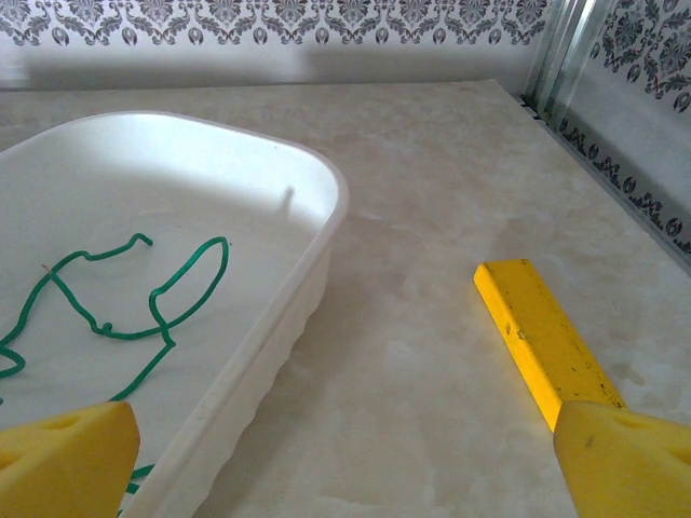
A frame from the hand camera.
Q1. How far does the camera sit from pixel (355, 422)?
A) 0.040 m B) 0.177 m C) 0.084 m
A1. B)

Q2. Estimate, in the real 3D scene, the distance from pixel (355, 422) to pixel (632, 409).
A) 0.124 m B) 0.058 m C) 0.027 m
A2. A)

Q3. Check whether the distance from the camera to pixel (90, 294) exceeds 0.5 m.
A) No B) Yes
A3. A)

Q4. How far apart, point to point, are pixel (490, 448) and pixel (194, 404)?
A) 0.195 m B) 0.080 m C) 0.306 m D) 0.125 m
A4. D)

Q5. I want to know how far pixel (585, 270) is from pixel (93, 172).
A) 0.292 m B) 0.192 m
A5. A)

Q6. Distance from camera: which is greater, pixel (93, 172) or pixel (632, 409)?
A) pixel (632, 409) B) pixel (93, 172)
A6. B)

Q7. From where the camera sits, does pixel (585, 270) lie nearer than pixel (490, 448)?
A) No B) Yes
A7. A)

